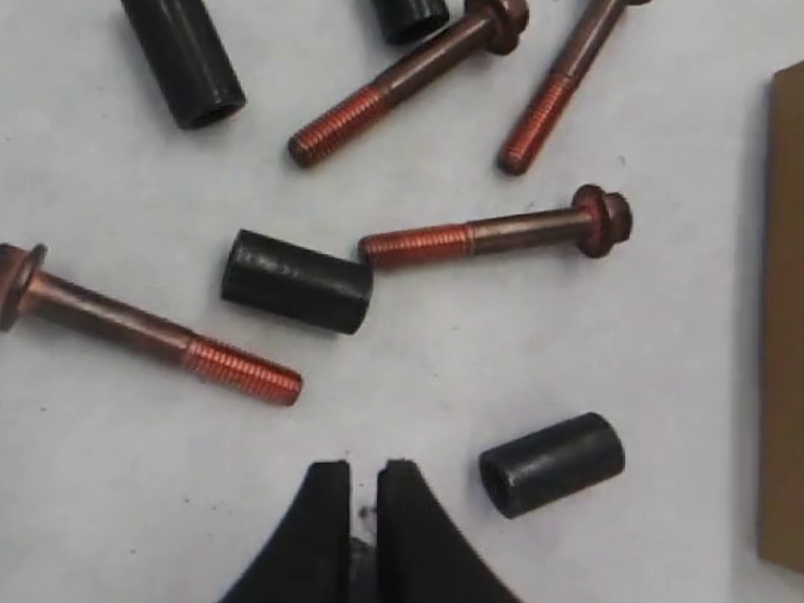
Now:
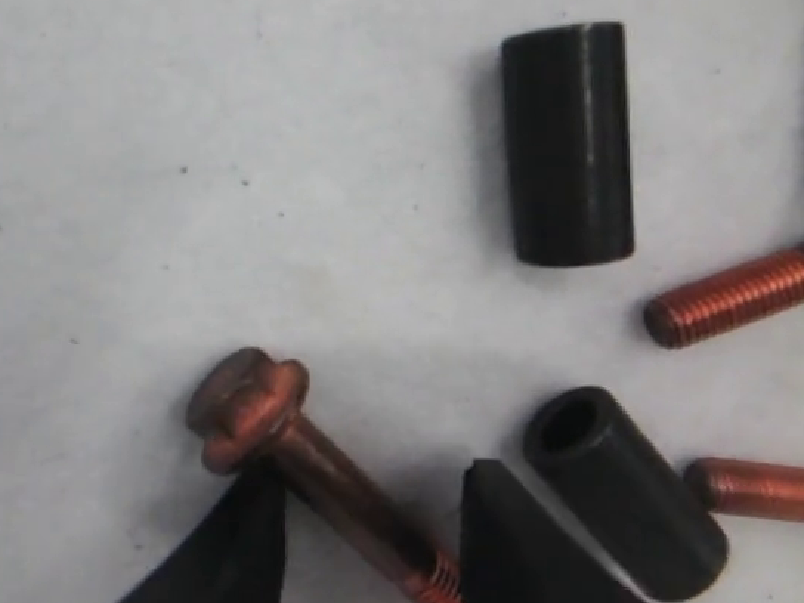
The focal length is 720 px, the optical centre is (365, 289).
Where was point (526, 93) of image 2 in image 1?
[140, 18]
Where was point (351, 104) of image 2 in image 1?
[37, 58]
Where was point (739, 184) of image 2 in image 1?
[324, 56]
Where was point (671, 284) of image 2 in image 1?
[304, 130]
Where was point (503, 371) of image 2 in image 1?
[205, 213]
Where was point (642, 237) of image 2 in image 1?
[271, 103]
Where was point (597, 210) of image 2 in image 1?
[207, 75]
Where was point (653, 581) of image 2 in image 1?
[337, 311]
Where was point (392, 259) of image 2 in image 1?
[98, 153]
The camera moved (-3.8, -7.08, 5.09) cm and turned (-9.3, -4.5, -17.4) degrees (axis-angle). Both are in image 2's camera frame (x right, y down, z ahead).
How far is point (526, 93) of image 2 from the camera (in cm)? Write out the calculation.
In image 1: (140, 18)
Lens distortion: small
With the camera's turn undone = (140, 18) rotated by (9.3, 4.5, 17.4) degrees = (299, -170)
Parallax in y = -170 - 93 = -263 px
Pixels from centre = -170 - 289 = -459 px
Depth = (focal length * move down - pixels from centre * move ahead) / parallax = (720 * (-7.08) - (-459) * 5.09) / (-263) = (-5097.6 - (-2336.31)) / (-263) = -2761.29 / (-263) = 10.5 cm
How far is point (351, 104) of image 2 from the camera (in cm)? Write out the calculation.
In image 1: (37, 58)
Lens distortion: small
With the camera's turn undone = (37, 58) rotated by (9.3, 4.5, 17.4) degrees = (185, -155)
Parallax in y = -155 - 104 = -259 px
Pixels from centre = -155 - 289 = -444 px
Depth = (focal length * move down - pixels from centre * move ahead) / parallax = (720 * (-7.08) - (-444) * 5.09) / (-259) = (-5097.6 - (-2259.96)) / (-259) = -2837.64 / (-259) = 11.0 cm
